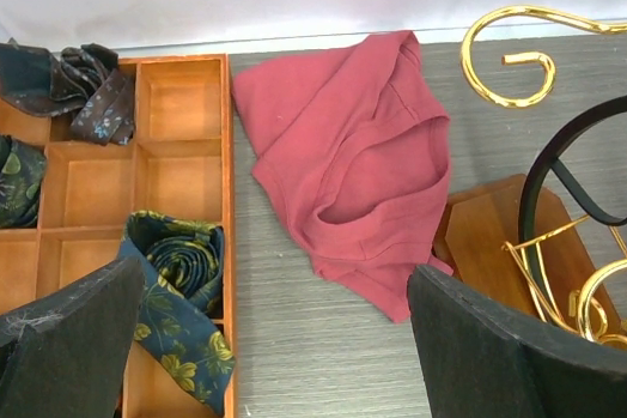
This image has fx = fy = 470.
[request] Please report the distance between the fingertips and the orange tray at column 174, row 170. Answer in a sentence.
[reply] The fingertips are 352 millimeters from the orange tray at column 174, row 170.
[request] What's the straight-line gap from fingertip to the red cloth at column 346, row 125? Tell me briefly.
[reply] My estimate: 331 millimeters.
